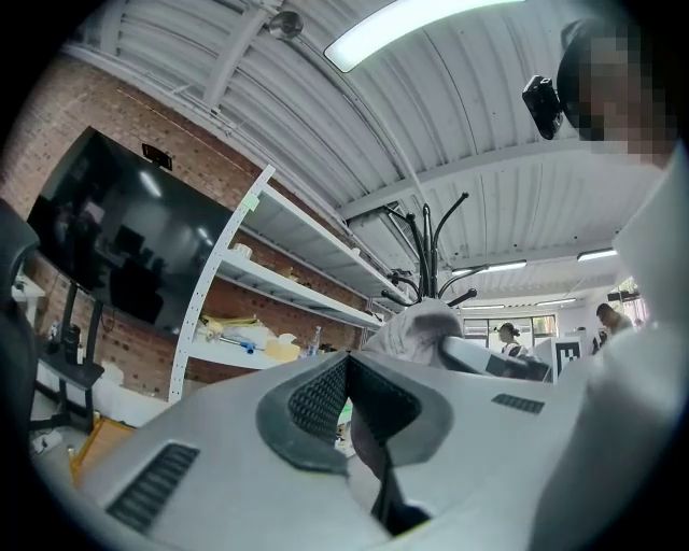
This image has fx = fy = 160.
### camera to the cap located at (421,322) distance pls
About 0.17 m from the camera.

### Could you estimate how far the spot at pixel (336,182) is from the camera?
Maybe 1.85 m.

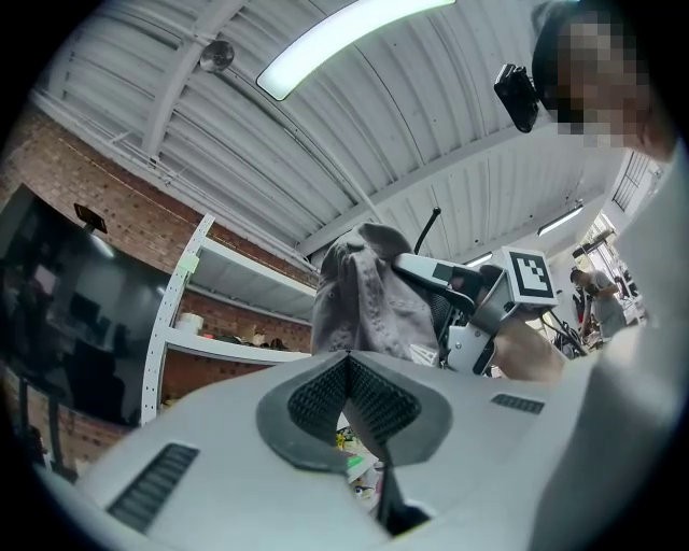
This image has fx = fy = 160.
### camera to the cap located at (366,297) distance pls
About 0.13 m from the camera.

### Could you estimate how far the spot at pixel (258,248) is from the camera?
Maybe 1.60 m.

